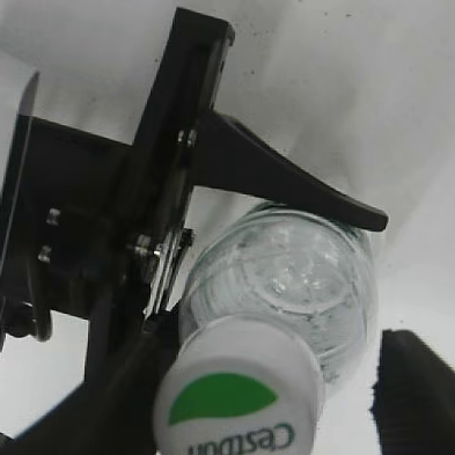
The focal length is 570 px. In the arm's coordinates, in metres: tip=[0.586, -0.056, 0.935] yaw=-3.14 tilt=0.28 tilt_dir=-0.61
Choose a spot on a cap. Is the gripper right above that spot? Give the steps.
Cap: pixel (240, 408)
Spot straight below the gripper: (270, 375)
Offset right in the image ~ -0.003 m
Offset up in the image ~ 0.001 m
Image right, in the arm's axes = (cos(yaw), sin(yaw)) = (cos(-3.14), sin(-3.14)) = (-1.000, -0.002)
Image up, in the arm's axes = (-sin(yaw), cos(yaw)) = (0.002, -1.000)
Move = offset right * image right + offset up * image up = -0.003 * (-1.000, -0.002) + 0.001 * (0.002, -1.000) = (0.003, -0.001) m
New position = tip + move = (0.586, -0.056) + (0.003, -0.001) = (0.589, -0.057) m
Length of the move = sqrt(0.003**2 + (-0.001)**2) = 0.003 m
Lined up (within 0.02 m)? 0.003 < 0.02, so yes
